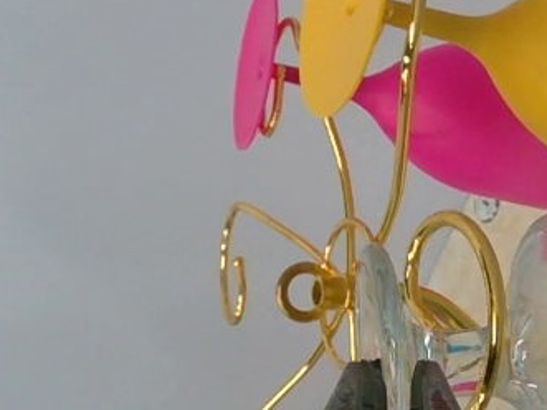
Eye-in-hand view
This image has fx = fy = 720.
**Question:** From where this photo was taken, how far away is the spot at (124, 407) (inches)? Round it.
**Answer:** Close to 33 inches.

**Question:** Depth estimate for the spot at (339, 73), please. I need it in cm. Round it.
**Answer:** It's 23 centimetres away.

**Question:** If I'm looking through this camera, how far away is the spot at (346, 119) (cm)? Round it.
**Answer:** Somewhere near 68 centimetres.

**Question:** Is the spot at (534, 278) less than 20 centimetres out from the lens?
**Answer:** yes

